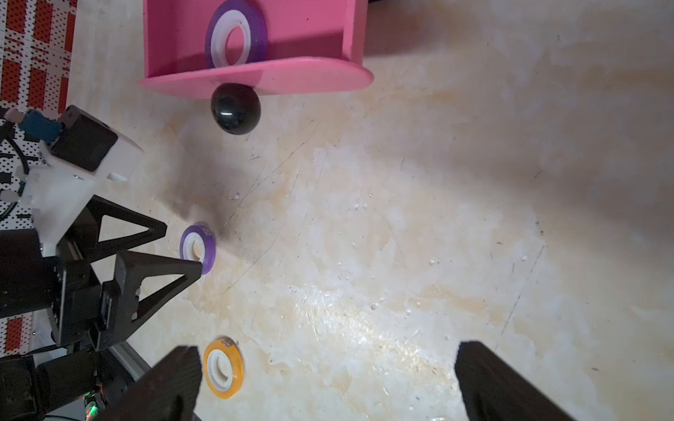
Operator: The surface at (29, 307) or the surface at (93, 405): which one is nearer the camera?
Robot: surface at (29, 307)
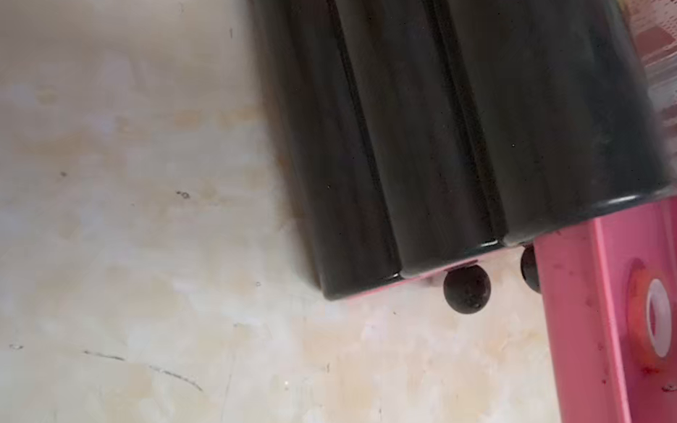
Operator: The surface at (422, 14) or the surface at (287, 328): which one is nearer the camera?
Robot: surface at (422, 14)
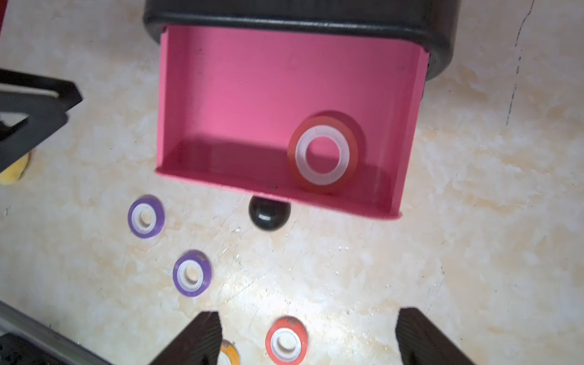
Operator: The surface at (452, 91) or the surface at (186, 162): which one is nearer the camera?
Robot: surface at (186, 162)
